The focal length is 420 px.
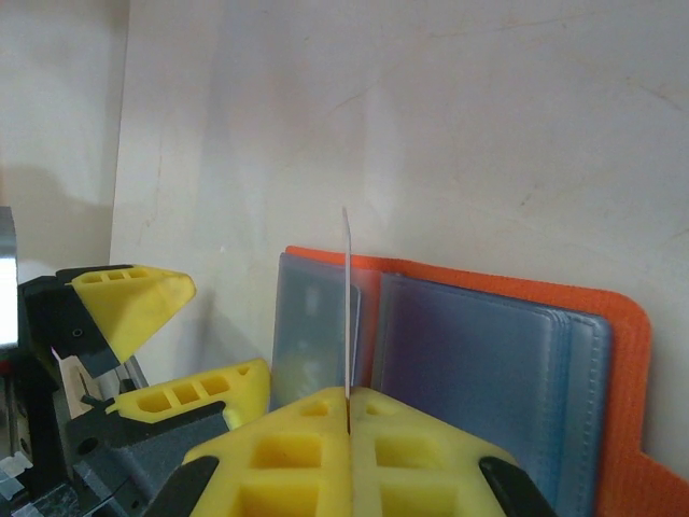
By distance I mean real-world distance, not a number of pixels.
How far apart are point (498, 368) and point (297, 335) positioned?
9.1 cm

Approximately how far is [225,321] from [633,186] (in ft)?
0.72

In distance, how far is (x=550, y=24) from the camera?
10.3 centimetres

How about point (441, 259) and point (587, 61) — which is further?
point (441, 259)

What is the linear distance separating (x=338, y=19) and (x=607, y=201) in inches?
5.19

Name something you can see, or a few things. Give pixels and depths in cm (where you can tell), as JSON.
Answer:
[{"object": "open card holder", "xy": [630, 345], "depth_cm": 8.7}, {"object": "credit card", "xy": [348, 307]}]

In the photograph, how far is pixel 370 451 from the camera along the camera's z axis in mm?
66

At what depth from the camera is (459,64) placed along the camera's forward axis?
0.409 feet

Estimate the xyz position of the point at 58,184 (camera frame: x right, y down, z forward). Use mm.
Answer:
(-372, -97, 549)

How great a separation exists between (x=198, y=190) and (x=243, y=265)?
3.67 inches

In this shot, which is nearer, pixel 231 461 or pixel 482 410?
pixel 231 461

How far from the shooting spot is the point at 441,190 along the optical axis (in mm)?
129

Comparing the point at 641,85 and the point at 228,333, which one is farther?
the point at 228,333

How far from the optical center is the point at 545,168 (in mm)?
104

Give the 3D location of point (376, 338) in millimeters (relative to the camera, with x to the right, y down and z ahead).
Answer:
(11, 27, 141)

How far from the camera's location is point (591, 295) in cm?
9.4

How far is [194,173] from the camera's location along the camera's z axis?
1.000 feet

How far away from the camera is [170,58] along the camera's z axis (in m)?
0.36
